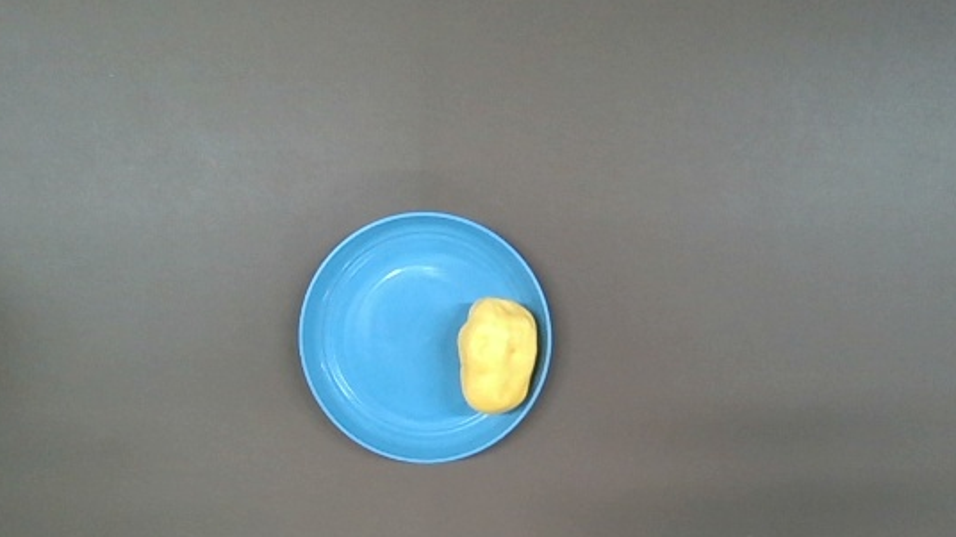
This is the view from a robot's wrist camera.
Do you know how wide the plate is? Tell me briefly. roughly 20.0 centimeters
